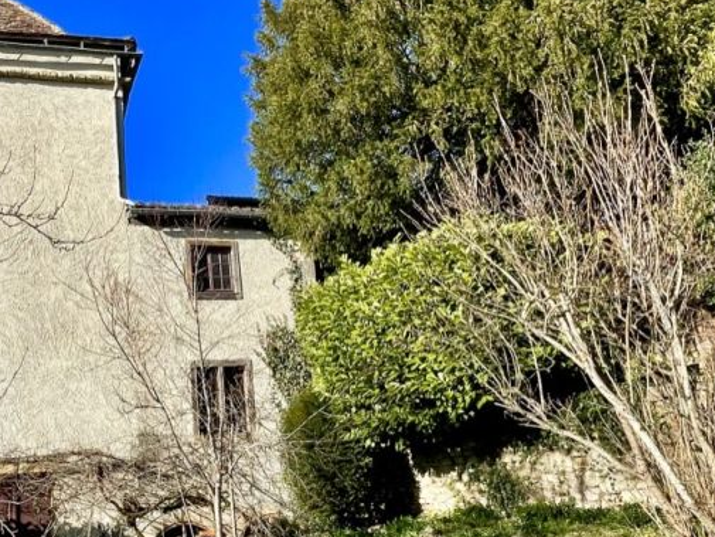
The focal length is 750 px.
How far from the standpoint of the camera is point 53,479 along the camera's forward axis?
38.6ft

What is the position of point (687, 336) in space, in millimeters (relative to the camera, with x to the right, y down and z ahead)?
(3374, 707, 8097)

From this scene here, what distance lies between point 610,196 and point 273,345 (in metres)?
8.19

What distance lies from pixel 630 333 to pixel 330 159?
7227 mm

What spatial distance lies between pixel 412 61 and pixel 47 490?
9.51 meters

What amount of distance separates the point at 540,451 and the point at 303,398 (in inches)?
158

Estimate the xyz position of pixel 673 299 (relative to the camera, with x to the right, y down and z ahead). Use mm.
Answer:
(2831, 287, 7097)

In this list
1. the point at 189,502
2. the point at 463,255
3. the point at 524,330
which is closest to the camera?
the point at 524,330

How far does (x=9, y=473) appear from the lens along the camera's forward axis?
38.5 ft

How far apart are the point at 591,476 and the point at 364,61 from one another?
25.5ft

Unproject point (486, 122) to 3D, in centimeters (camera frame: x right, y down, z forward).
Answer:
(203, -232, 1235)

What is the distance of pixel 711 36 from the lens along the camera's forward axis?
11.1 m

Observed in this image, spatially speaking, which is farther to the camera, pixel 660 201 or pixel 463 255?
pixel 463 255

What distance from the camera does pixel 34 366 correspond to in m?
12.9

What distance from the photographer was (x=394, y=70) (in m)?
13.1

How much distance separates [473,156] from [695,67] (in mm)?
3811

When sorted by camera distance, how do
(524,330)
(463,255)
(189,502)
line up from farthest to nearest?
(189,502) > (463,255) > (524,330)

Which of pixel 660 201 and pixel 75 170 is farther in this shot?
pixel 75 170

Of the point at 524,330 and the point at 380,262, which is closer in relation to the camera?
the point at 524,330

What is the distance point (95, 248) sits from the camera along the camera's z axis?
1399 centimetres

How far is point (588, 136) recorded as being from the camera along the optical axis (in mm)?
10663

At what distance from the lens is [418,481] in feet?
41.1

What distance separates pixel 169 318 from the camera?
1393 cm
